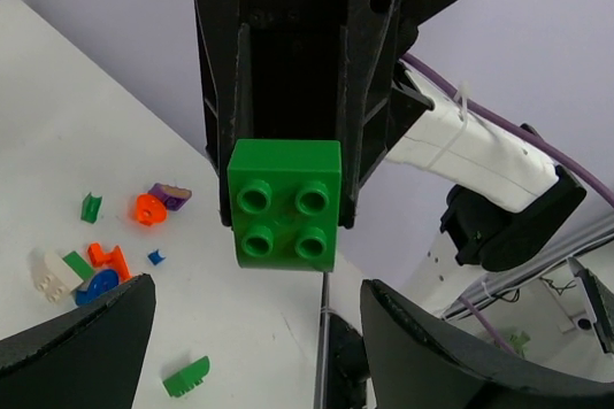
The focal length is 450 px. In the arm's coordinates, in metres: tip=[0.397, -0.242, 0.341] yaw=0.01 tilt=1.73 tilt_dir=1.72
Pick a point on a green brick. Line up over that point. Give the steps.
Green brick: at (283, 180)
Going straight down, the gripper lands at: (255, 285)
Gap right in the picture ≈ -0.020 m, after correcting for the viewing angle (in raw pixels, the point is right of the landing spot)
Gap up in the picture ≈ -0.001 m
Picture right, in the arm's axes = (cos(yaw), sin(yaw)) = (cos(0.01), sin(0.01)) = (1.000, 0.010)
Picture up, in the arm's axes = (-sin(yaw), cos(yaw)) = (-0.010, 1.000)
Move = gap right · picture right + gap up · picture up = -0.020 · (1.000, 0.010) + (-0.001) · (-0.010, 1.000) = (-0.020, -0.001) m
Target = tip + move = (0.397, -0.242) + (-0.020, -0.001) = (0.377, -0.243) m
Length of the move = √((-0.020)² + (-0.001)²) = 0.02002 m
Lined up before the move (within 0.02 m)? 0.02002 ≥ 0.02, so no
